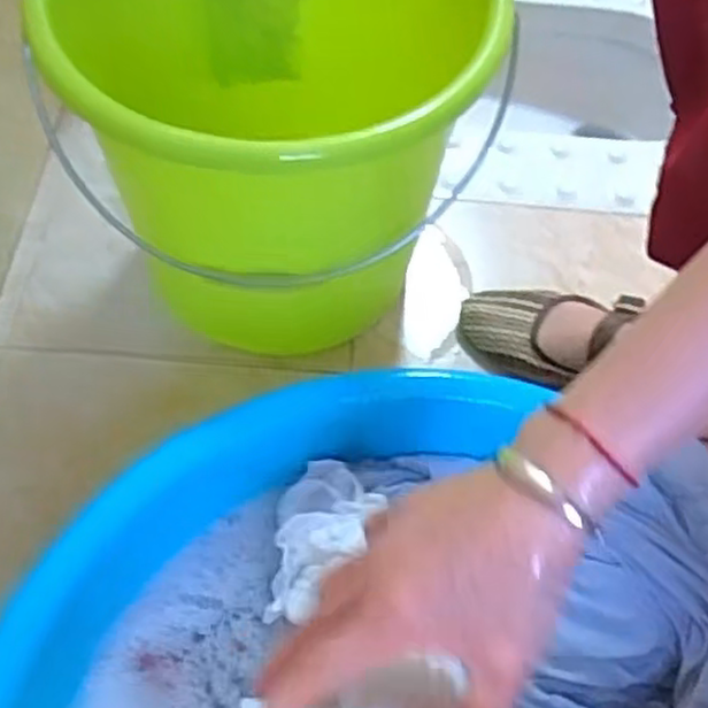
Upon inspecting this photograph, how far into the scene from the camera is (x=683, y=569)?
480mm

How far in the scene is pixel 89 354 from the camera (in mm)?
749

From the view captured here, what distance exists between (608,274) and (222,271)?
0.398 metres

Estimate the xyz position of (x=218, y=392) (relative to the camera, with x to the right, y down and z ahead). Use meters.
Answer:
(-0.118, 0.033, 0.751)

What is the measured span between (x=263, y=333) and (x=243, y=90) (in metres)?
0.250

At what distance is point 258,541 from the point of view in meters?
0.578

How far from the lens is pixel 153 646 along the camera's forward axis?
0.546 meters

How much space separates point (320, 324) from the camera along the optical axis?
74.6cm

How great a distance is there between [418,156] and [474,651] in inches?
11.70

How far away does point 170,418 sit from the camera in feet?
2.421

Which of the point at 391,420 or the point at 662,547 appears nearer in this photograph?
the point at 662,547

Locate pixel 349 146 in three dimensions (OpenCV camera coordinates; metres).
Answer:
(-0.002, -0.120, 0.489)

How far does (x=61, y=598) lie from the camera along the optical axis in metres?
0.515

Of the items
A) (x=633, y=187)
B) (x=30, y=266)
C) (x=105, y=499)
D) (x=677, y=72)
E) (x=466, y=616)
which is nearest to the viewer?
(x=466, y=616)

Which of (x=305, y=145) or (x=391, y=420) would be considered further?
(x=391, y=420)

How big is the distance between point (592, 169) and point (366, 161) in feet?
1.561

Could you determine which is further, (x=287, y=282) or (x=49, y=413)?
(x=49, y=413)

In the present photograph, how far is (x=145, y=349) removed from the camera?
75.5 centimetres

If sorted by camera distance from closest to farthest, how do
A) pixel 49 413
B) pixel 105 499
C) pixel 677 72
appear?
pixel 677 72
pixel 105 499
pixel 49 413

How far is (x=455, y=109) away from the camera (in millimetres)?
516

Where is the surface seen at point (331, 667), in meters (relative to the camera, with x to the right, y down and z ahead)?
(-0.009, 0.129, 0.360)

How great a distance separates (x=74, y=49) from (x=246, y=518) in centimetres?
43.9

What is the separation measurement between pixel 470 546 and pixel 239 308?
413 mm
